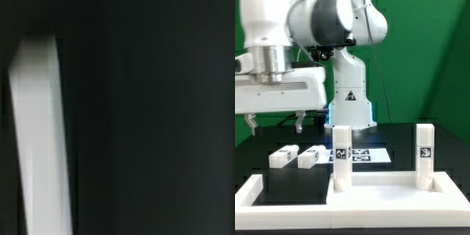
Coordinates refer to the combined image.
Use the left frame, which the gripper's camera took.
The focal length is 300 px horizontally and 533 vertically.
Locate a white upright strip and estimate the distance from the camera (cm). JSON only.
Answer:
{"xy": [39, 157], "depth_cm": 18.7}

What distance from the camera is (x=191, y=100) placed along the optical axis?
198 millimetres

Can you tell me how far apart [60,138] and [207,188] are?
10.2 centimetres

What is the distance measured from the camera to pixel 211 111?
20.1 centimetres

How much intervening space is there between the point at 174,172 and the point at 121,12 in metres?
0.072

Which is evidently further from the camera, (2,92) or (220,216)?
(220,216)

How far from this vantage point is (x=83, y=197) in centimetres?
20.8

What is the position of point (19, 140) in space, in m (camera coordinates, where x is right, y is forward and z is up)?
(-0.059, 0.183, -0.008)

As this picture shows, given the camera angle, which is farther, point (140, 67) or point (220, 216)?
point (220, 216)

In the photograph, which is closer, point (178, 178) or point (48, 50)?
point (48, 50)

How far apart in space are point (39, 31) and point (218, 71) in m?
0.115

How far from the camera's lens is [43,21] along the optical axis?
0.182m

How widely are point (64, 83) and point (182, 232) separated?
4.02 inches

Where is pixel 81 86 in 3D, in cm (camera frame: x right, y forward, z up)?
(-2.3, 19.2, 1.1)

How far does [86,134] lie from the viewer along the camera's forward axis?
0.199 metres

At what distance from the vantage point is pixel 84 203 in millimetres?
209

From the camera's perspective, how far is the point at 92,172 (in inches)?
8.05

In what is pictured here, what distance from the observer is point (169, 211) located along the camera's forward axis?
0.214 meters
